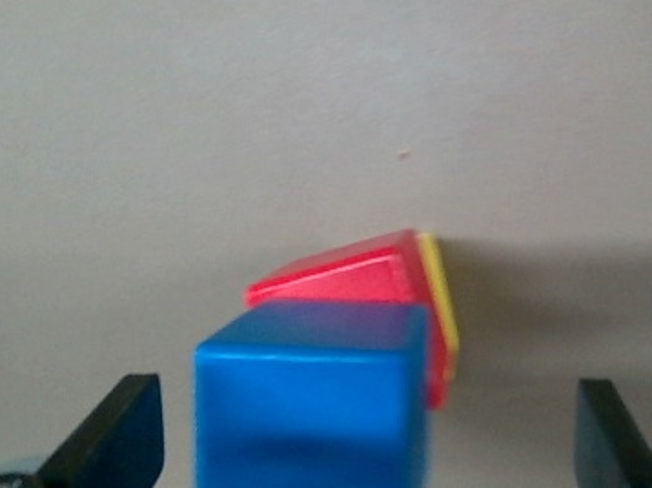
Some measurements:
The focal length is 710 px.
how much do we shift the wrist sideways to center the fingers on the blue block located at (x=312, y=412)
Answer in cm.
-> 1.2 cm to the left
